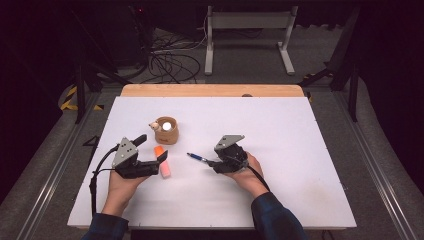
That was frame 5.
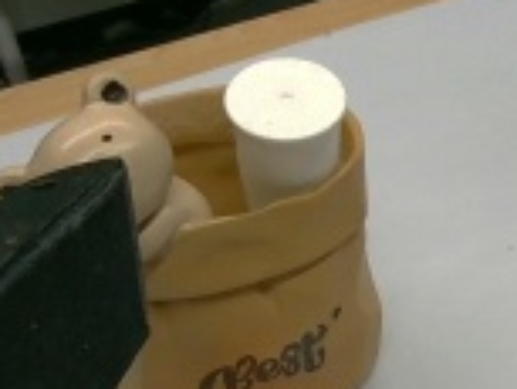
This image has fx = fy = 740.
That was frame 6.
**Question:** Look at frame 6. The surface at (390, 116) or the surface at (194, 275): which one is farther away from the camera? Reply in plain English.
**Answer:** That's the surface at (390, 116).

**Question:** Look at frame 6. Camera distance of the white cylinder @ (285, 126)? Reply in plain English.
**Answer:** The white cylinder @ (285, 126) sits about 0.160 meters away.

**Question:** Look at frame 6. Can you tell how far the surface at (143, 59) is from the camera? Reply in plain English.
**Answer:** 0.481 meters or so.

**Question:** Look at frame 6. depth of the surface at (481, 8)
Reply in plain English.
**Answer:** Its depth is about 0.451 meters.

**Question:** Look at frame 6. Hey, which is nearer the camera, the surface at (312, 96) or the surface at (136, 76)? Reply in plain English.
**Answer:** The surface at (312, 96).

